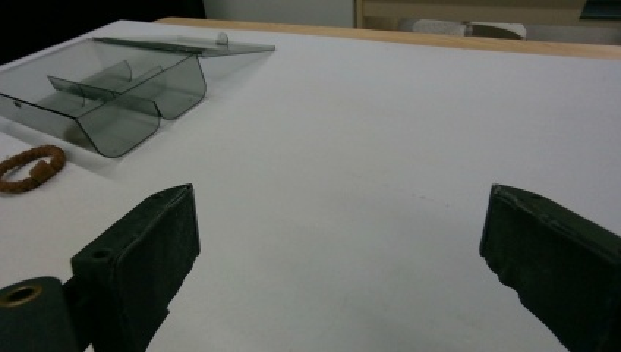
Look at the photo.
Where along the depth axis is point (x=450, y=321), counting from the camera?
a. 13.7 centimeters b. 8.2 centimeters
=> a
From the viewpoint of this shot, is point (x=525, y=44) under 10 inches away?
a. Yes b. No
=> b
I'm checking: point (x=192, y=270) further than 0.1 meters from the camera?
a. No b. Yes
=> b
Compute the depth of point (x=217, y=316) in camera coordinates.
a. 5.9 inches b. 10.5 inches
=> a
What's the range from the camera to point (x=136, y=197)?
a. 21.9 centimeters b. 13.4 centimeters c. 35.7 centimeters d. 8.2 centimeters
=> a
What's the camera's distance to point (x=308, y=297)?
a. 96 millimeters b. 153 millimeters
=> b
